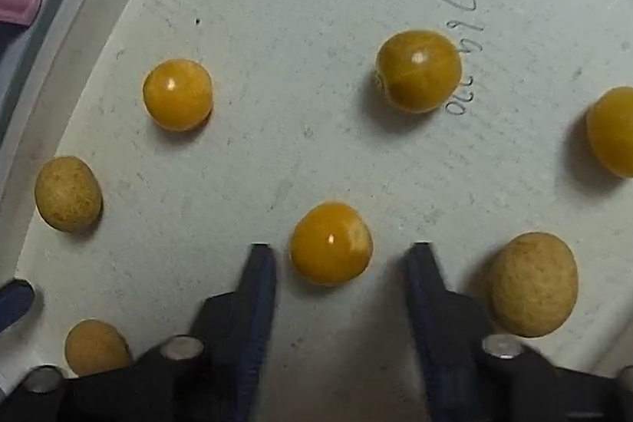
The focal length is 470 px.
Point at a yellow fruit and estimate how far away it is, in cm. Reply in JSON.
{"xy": [331, 242], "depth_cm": 12.1}
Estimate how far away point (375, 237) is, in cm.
13.3
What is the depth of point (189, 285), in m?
0.150
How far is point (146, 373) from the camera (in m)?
0.070
